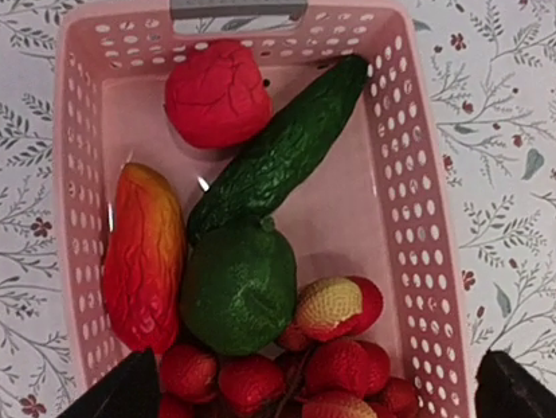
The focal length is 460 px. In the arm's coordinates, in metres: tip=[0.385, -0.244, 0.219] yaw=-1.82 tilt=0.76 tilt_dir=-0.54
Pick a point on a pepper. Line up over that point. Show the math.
Pepper: at (143, 253)
Spot straight below the gripper: (248, 317)
Offset right in the picture ≈ -0.058 m
Offset up in the picture ≈ 0.032 m
Picture right, in the arm's axes = (cos(yaw), sin(yaw)) = (cos(-1.82), sin(-1.82)) = (-0.247, -0.969)
Picture up, in the arm's axes = (-sin(yaw), cos(yaw)) = (0.969, -0.247)
Move = offset right * picture right + offset up * picture up = -0.058 * (-0.247, -0.969) + 0.032 * (0.969, -0.247) = (0.045, 0.048) m
Goal = tip + move = (0.385, -0.244) + (0.045, 0.048) = (0.430, -0.196) m
Length of the move = sqrt(0.045^2 + 0.048^2) = 0.066 m
Lined up before the move (within 0.02 m)? 0.066 >= 0.02, so no
